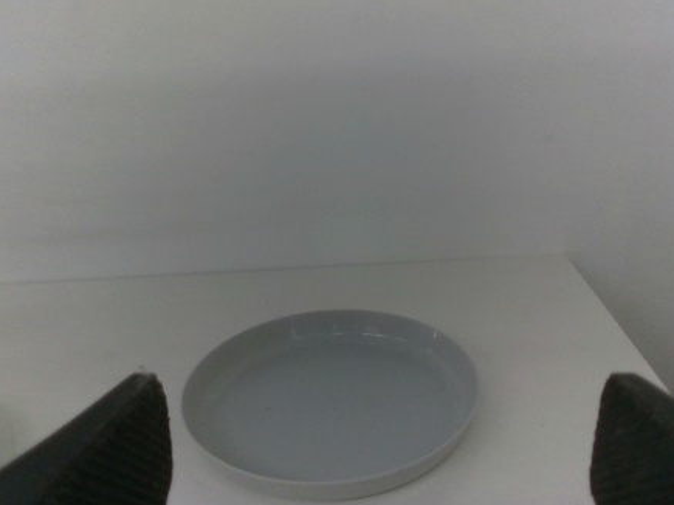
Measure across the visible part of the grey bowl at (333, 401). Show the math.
Physical span ~ 18.1 cm
Opposite edges: (182, 405), (477, 405)
Span in the image = 477 - 182 = 295 px
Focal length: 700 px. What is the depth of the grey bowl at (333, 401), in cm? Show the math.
Distance = focal length * physical span / span in the image = 700 * 18.1 / 295 = 42.9 cm
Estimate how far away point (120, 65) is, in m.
0.597
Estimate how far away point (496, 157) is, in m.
0.633
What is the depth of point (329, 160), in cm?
63.1
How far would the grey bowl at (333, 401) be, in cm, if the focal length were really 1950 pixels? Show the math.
Distance = focal length * physical span / span in the image = 1950 * 18.1 / 295 = 119.6 cm
